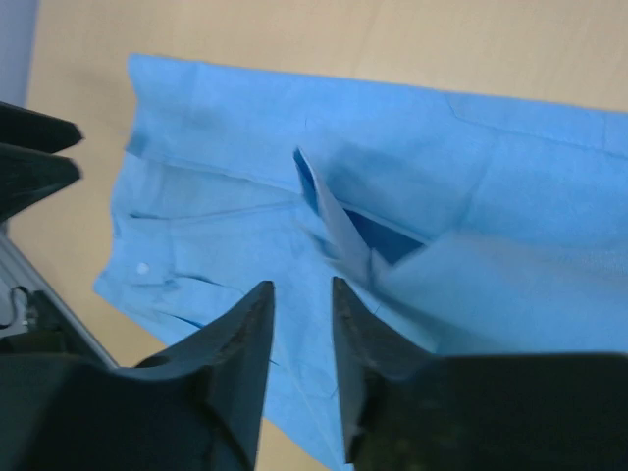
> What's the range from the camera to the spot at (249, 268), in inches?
11.8 inches
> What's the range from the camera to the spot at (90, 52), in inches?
17.2 inches
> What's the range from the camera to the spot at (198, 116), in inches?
13.0 inches
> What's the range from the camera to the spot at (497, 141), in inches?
7.6 inches
